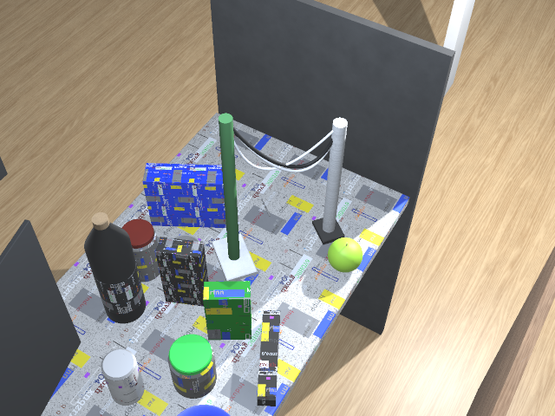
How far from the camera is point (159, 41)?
3283 mm

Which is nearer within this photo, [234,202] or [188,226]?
[234,202]

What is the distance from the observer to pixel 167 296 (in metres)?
1.56

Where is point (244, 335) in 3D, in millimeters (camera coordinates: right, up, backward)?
(-70, -269, -1505)

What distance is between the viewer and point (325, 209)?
5.321 feet

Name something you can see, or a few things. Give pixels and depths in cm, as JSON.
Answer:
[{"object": "can", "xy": [122, 376], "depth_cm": 133.1}, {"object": "box", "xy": [268, 359], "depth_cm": 144.1}]

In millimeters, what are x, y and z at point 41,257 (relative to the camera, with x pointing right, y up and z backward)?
(-368, -78, -1115)

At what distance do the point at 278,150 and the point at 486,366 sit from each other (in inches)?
40.14

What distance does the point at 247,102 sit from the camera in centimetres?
188.9

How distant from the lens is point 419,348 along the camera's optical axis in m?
2.32

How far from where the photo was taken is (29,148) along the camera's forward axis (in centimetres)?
285.2

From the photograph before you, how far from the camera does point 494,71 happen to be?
317.7cm

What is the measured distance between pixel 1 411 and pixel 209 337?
1.603ft

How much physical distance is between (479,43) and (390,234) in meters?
1.70

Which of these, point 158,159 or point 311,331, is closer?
point 311,331

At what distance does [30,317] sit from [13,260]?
0.14 m

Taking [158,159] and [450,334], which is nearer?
[450,334]

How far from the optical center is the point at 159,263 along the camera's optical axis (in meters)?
1.46
